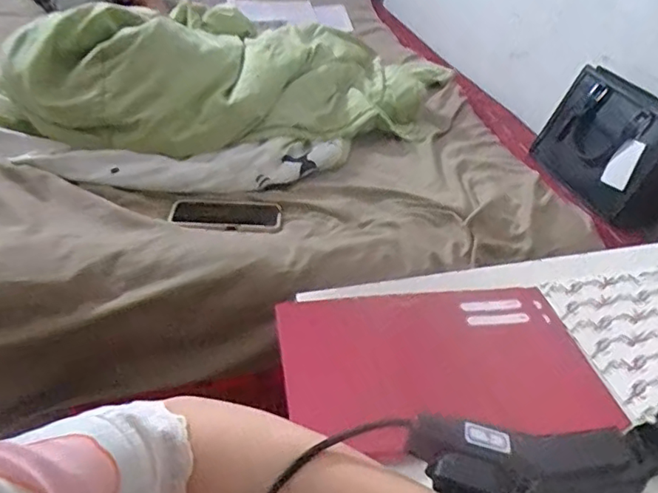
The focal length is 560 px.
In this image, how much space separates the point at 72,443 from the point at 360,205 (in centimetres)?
64.8

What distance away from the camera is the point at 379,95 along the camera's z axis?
1134 millimetres

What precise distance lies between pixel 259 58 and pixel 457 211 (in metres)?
0.48

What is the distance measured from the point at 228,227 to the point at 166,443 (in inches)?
21.48

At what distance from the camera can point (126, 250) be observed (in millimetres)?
750

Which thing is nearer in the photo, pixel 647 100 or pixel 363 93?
pixel 647 100

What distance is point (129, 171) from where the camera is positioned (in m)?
0.90

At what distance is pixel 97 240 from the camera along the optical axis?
76.2cm

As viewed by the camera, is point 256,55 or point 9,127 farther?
point 256,55

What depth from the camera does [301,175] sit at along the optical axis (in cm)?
95.7

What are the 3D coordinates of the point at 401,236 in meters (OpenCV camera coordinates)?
(0.108, -0.016, 0.836)

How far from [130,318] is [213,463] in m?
0.41

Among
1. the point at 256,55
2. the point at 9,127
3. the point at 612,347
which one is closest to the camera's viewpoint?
the point at 612,347

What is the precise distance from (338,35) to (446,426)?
1099 mm

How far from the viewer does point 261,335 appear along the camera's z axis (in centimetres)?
77.5

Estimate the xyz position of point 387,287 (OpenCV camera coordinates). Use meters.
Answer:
(0.062, 0.043, 0.594)

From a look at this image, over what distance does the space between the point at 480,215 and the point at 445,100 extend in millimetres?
454

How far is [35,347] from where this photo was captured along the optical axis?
0.70 meters

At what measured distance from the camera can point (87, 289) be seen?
2.295 feet

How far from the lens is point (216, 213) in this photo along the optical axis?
904 mm

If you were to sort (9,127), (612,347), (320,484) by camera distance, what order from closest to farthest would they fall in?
(320,484) < (612,347) < (9,127)

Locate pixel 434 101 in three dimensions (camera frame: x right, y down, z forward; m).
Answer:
(0.230, -0.317, 1.216)

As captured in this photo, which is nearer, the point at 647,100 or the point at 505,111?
the point at 647,100
